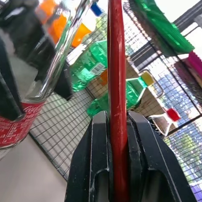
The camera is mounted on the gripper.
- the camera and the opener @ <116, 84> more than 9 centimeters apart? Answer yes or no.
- no
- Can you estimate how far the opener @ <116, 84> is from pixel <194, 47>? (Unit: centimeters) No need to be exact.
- The distance is about 18 centimeters.
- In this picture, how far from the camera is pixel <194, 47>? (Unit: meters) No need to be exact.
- 0.20 meters or so.
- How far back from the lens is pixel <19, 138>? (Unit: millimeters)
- Roughly 108 millimeters from the viewpoint.
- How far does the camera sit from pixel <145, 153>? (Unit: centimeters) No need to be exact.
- It's about 6 centimeters away.
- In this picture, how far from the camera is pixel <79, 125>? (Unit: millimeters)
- 320 millimeters from the camera.
